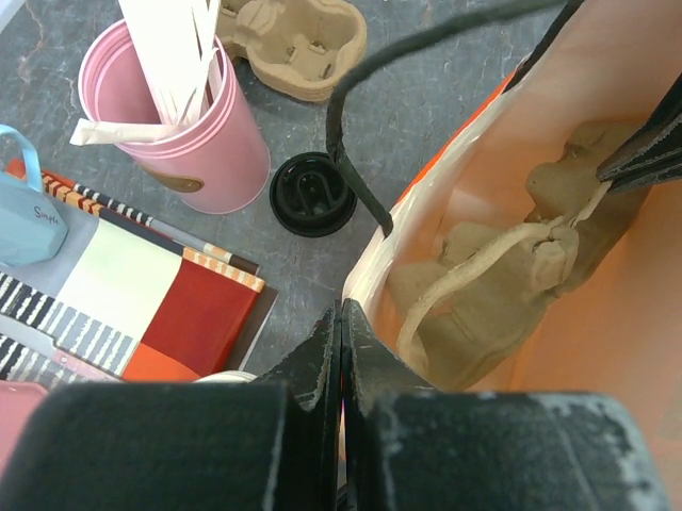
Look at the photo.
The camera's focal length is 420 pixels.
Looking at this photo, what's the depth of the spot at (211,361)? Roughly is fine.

0.39 m

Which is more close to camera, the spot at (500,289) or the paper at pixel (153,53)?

the spot at (500,289)

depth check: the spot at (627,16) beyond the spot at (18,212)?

no

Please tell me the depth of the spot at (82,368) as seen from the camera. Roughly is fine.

0.39 m

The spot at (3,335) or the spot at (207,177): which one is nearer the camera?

the spot at (207,177)

